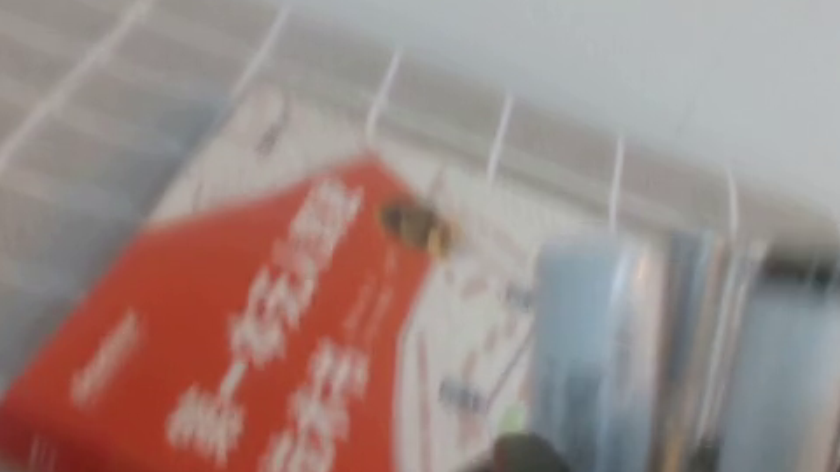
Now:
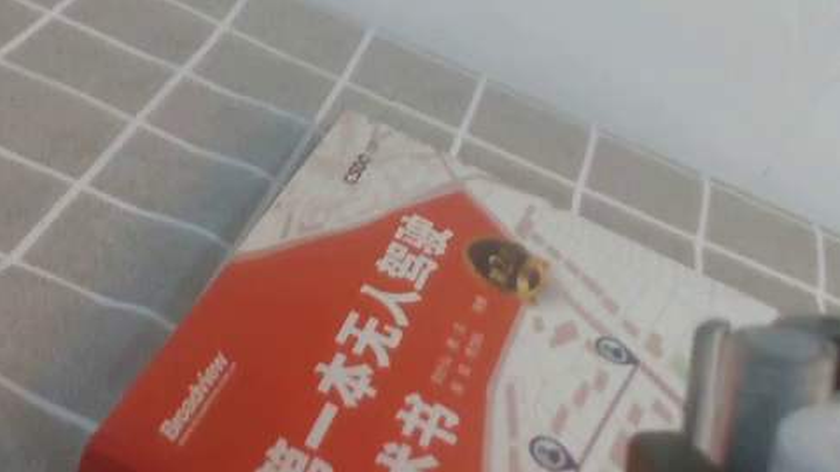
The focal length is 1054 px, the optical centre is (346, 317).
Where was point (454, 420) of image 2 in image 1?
[364, 368]
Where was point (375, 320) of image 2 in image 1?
[286, 280]
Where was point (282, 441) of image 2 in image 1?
[193, 393]
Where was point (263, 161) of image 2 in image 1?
[178, 136]
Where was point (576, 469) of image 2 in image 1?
[484, 408]
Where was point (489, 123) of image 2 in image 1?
[405, 91]
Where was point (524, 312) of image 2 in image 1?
[435, 266]
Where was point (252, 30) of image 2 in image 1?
[166, 13]
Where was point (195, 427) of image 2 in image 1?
[106, 384]
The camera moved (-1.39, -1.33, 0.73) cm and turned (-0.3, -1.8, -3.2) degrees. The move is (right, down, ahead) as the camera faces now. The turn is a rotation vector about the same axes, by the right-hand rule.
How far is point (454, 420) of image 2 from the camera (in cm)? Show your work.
Match in image 1: (364, 368)
Lens distortion: small
Corrected for the turn = (364, 368) rotated by (0.3, 1.8, 3.2) degrees = (394, 364)
Disparity in x = 394 - 454 = -60 px
Pixels from centre = 394 - 346 = 48 px
Depth = (focal length · move right - pixels from centre · move ahead) / disparity = (1054 · (-1.39) - 48 · 0.73) / (-60) = (-1465.06 - 35.04) / (-60) = -1500.1 / (-60) = 25.0 cm
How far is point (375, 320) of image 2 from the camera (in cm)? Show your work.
Match in image 1: (286, 280)
Lens distortion: small
Corrected for the turn = (286, 280) rotated by (0.3, 1.8, 3.2) degrees = (321, 272)
Disparity in x = 321 - 375 = -54 px
Pixels from centre = 321 - 346 = -25 px
Depth = (focal length · move right - pixels from centre · move ahead) / disparity = (1054 · (-1.39) - (-25) · 0.73) / (-54) = (-1465.06 - (-18.25)) / (-54) = -1446.81 / (-54) = 26.8 cm
